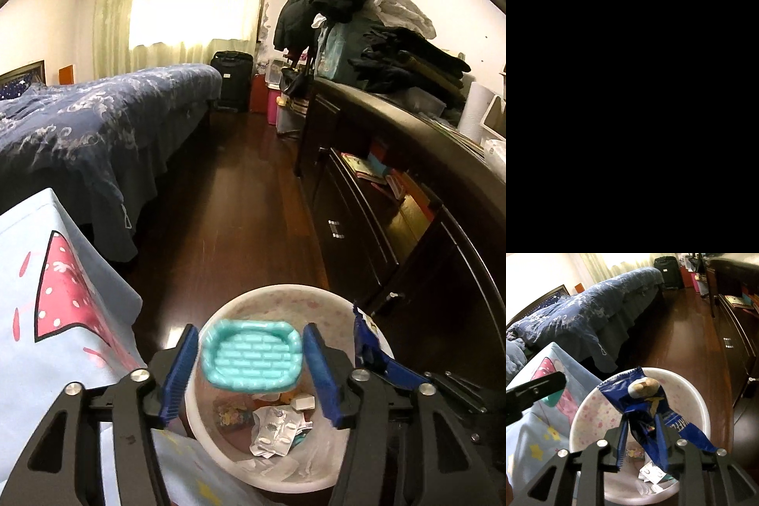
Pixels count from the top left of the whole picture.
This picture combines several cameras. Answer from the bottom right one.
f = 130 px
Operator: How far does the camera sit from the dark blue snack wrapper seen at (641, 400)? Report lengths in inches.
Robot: Depth: 4.5 inches.
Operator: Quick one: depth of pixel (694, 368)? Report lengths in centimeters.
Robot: Pixel (694, 368) sits about 72.9 centimeters away.
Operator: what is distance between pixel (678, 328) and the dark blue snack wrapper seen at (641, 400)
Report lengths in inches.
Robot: roughly 45.4 inches
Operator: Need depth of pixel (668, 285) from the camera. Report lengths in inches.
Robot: Somewhere near 79.5 inches.
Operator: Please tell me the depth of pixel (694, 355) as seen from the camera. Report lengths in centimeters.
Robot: About 79.8 centimeters from the camera.
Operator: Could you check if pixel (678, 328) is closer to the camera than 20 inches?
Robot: No
